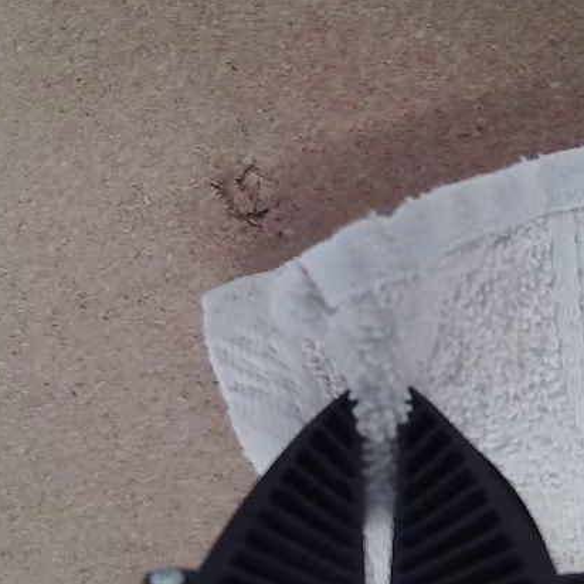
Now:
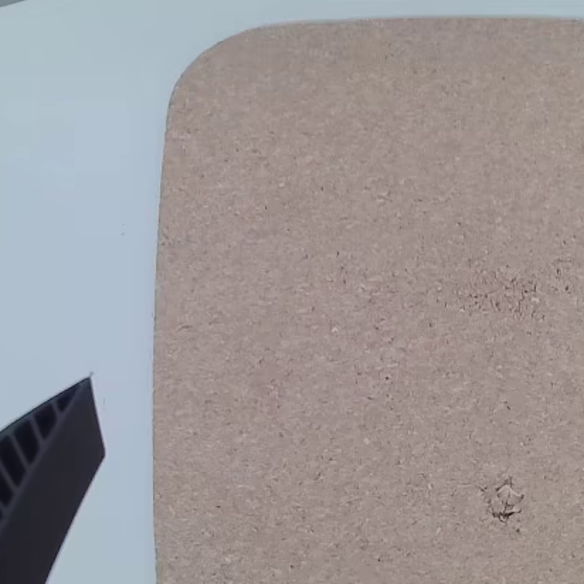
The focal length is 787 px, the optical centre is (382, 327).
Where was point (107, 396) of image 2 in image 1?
out of view
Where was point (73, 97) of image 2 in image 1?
out of view
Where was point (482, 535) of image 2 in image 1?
[229, 251]
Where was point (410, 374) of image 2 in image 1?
[105, 66]
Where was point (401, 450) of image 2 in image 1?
[106, 162]
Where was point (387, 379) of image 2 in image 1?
[79, 80]
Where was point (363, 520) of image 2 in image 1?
[77, 269]
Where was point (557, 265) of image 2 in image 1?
out of view
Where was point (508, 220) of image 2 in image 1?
out of view
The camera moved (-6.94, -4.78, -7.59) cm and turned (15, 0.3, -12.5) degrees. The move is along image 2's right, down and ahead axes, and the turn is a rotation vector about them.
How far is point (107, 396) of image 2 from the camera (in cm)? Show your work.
Match in image 1: out of view, so can't triangulate
Estimated depth ≈ 26.7 cm
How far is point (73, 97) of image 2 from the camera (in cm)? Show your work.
Match in image 1: out of view, so can't triangulate
Estimated depth ≈ 29.6 cm
